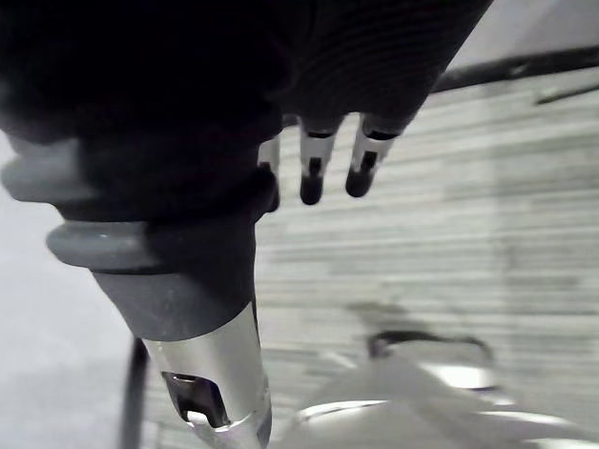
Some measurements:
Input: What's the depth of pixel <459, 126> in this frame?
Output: 58.0 cm.
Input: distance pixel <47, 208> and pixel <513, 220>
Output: 80.4 cm.
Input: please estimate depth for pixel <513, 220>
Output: 50.4 cm.
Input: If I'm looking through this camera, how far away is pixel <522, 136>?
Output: 54.0 cm.
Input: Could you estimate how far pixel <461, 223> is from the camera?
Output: 52.6 cm.
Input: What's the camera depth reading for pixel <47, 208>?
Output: 48.9 cm.
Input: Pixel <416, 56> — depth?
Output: 7.1 cm.
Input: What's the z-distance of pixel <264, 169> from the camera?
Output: 6.9 cm.
